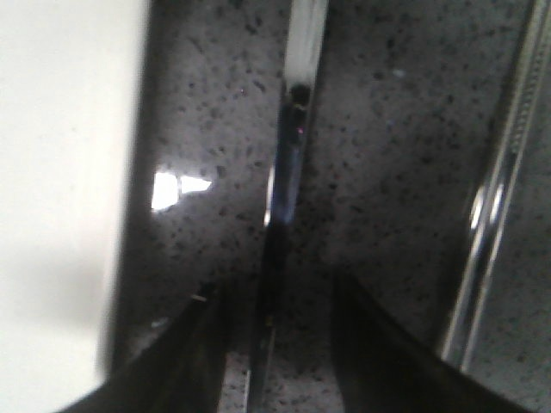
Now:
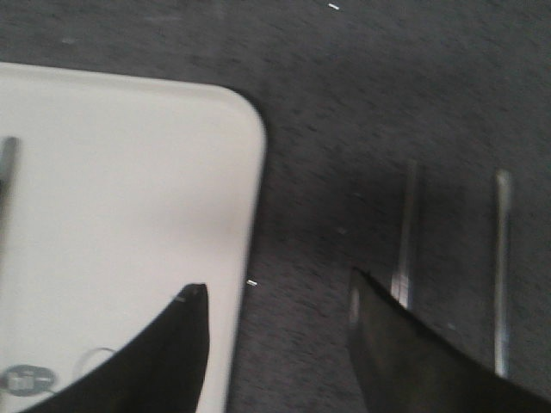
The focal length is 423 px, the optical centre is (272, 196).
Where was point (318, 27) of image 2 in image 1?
out of view
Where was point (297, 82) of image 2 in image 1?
out of view
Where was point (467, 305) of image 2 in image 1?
out of view
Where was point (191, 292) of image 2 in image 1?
on the gripper
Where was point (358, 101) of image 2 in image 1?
out of view
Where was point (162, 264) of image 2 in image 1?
out of view
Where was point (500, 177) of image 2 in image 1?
out of view
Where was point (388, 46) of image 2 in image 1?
out of view
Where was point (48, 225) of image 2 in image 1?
out of view
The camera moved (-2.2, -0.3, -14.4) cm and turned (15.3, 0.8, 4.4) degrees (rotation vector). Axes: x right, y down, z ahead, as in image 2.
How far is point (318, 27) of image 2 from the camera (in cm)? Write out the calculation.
Match in image 1: out of view, so can't triangulate
Estimated depth ~ 26.3 cm
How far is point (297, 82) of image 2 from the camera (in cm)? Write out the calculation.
Match in image 1: out of view, so can't triangulate
Estimated depth ~ 26.0 cm
